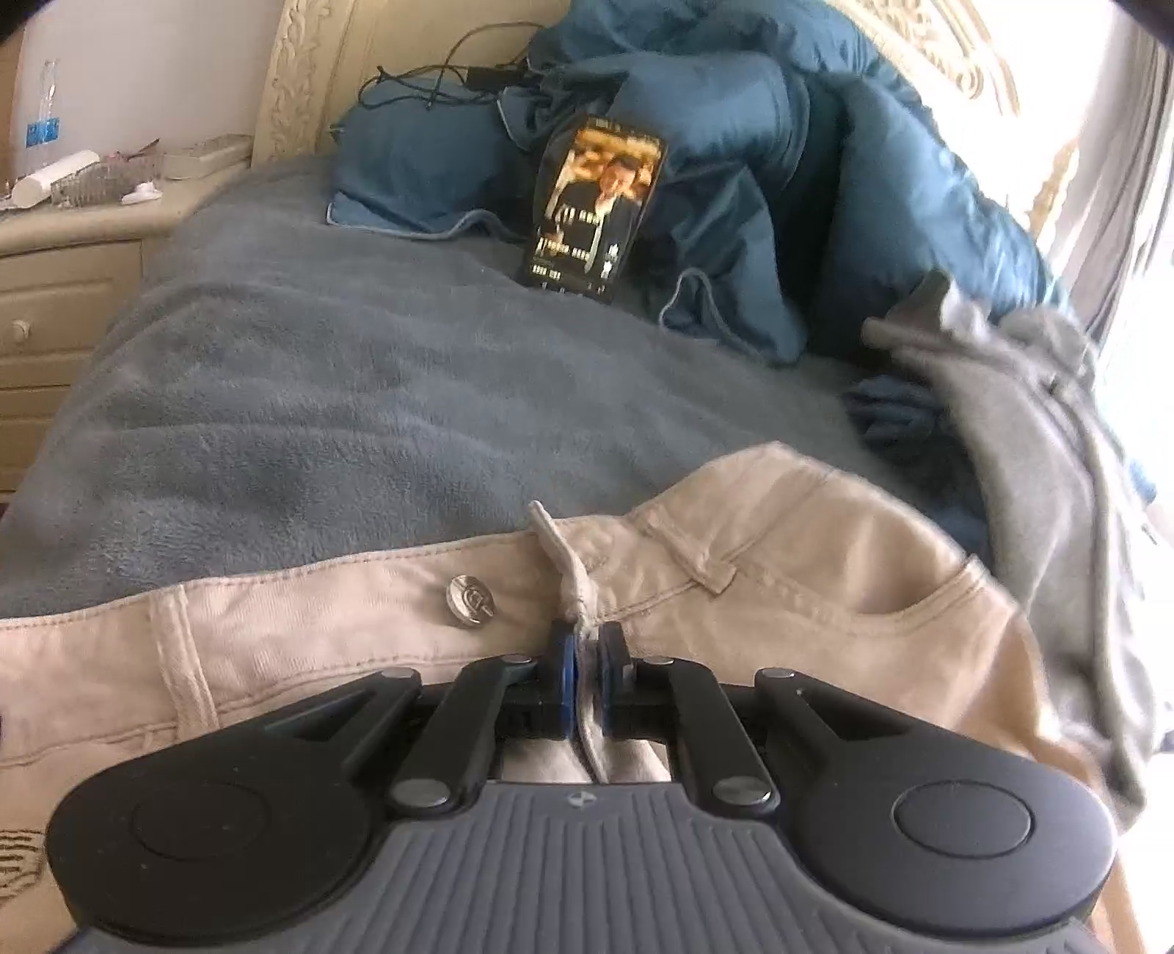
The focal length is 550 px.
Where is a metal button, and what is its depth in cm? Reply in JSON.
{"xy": [469, 600], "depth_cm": 12.6}
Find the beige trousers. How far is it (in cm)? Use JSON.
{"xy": [808, 580], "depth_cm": 15.6}
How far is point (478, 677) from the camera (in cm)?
8.4
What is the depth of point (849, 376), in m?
0.405
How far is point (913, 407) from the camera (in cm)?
32.3
